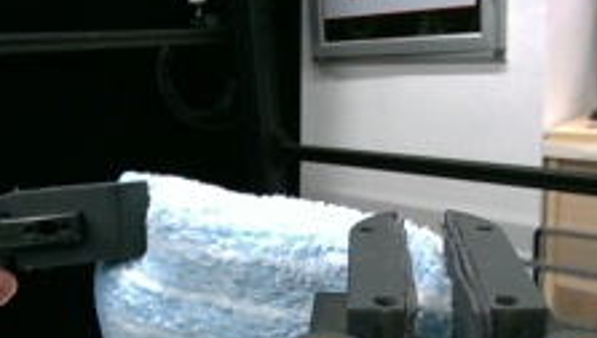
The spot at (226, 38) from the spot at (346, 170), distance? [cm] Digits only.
54.5
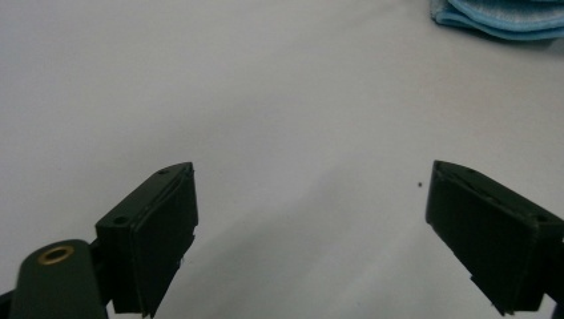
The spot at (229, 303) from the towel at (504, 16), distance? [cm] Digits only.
29.2
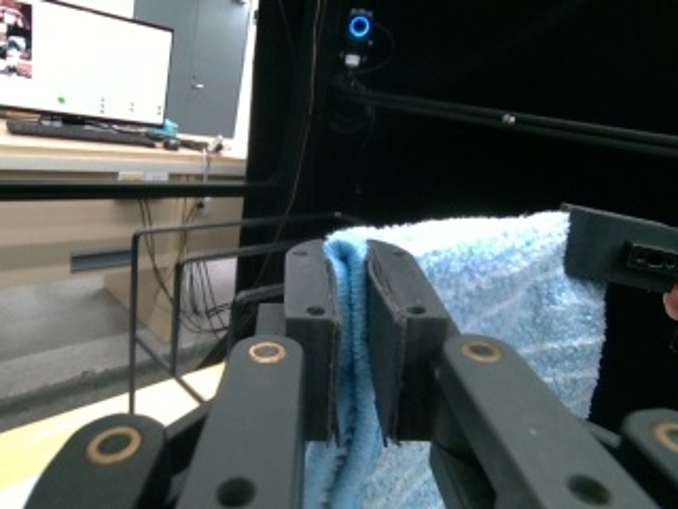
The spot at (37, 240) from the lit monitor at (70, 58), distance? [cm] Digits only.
63.2
